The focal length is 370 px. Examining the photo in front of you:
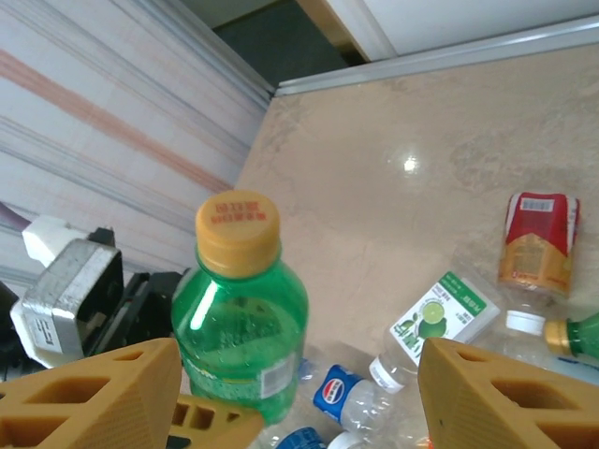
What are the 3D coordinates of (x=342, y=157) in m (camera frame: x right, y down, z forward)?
(0.075, -0.108, 0.617)

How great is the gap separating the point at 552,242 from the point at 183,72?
0.699 m

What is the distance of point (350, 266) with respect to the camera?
1.714 feet

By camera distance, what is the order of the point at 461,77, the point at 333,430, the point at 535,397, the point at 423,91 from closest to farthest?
the point at 535,397, the point at 333,430, the point at 461,77, the point at 423,91

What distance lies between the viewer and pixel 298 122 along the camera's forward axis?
73.6cm

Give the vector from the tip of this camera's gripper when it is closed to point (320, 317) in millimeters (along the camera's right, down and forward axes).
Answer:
(32, 101, 428)

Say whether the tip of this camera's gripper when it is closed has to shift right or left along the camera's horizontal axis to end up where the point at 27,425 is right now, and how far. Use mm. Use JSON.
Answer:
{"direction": "left", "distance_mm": 45}

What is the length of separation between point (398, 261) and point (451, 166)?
0.144 m

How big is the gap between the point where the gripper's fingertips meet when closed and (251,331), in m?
0.058

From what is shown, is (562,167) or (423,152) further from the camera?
(423,152)

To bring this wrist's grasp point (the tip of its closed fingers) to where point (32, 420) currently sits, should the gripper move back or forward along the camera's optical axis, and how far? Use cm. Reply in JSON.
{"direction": "back", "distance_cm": 3.5}

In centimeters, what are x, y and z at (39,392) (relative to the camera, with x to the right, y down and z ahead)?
(-4.7, 3.1, 6.6)

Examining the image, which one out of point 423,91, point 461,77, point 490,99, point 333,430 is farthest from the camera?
point 423,91

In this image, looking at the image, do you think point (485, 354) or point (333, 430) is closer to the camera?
point (485, 354)

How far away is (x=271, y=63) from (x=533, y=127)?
238.7 centimetres

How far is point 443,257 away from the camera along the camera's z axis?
1.450 ft

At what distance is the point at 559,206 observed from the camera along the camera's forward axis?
330mm

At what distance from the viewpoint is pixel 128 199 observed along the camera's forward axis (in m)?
0.705

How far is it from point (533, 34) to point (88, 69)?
2.242 feet

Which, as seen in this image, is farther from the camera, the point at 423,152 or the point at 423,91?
the point at 423,91

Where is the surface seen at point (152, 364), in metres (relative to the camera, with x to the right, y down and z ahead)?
(-0.031, 0.030, 0.078)

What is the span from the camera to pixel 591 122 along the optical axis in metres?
0.394

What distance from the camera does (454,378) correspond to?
0.245 ft

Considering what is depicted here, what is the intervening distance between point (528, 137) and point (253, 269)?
1.415 ft

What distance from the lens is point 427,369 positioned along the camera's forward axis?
0.089 m

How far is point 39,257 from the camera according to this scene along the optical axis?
7.16 inches

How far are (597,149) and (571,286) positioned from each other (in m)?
0.149
